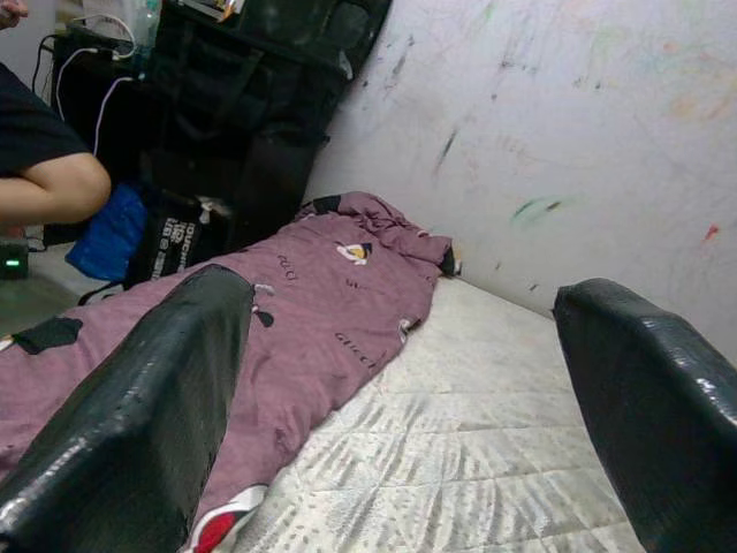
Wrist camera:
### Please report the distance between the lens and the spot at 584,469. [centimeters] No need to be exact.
73 centimeters

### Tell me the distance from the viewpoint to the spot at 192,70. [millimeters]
1110 millimeters

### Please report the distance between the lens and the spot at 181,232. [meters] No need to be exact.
1.29 meters

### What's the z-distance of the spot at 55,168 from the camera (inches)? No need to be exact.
36 inches

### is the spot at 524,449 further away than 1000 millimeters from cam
no

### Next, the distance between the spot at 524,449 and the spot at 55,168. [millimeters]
1000 millimeters

